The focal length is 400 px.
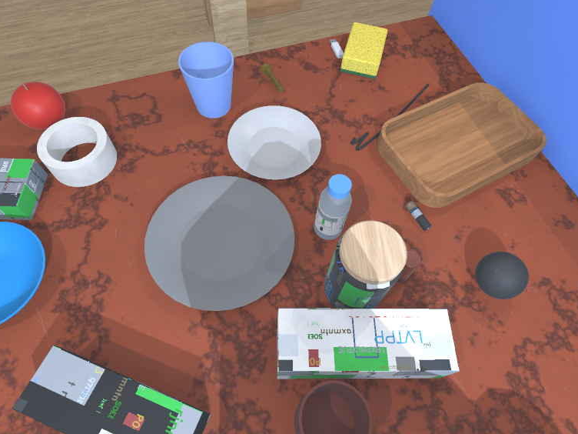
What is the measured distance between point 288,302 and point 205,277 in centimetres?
12.5

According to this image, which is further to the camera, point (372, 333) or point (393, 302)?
point (393, 302)

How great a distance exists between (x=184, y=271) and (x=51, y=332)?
0.189 meters

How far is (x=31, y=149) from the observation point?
26.50 inches

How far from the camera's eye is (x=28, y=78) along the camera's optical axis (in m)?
1.999

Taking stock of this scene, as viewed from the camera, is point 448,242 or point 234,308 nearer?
point 234,308

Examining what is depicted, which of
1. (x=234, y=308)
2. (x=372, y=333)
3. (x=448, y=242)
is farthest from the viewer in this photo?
(x=448, y=242)

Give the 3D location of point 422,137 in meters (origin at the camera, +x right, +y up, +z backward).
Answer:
(0.239, 0.142, -0.718)

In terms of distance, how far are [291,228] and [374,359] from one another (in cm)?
22.4

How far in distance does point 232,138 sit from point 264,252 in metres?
0.213

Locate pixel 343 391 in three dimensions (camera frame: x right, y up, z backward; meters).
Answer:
(0.064, -0.204, -0.466)

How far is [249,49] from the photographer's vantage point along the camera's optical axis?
2169 mm

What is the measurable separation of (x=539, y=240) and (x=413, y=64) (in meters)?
0.416

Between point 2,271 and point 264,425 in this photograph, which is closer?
point 264,425

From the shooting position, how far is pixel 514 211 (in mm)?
654

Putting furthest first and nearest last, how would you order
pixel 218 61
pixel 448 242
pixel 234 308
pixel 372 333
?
pixel 218 61
pixel 448 242
pixel 234 308
pixel 372 333

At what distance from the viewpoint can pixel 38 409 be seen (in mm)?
428

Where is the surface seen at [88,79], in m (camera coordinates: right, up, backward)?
(-1.008, 0.690, -2.014)

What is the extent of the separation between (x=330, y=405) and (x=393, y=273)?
0.194 metres

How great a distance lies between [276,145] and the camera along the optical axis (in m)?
0.694

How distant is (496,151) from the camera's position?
0.710 meters

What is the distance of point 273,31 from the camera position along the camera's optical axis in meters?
2.250

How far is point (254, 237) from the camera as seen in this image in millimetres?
608
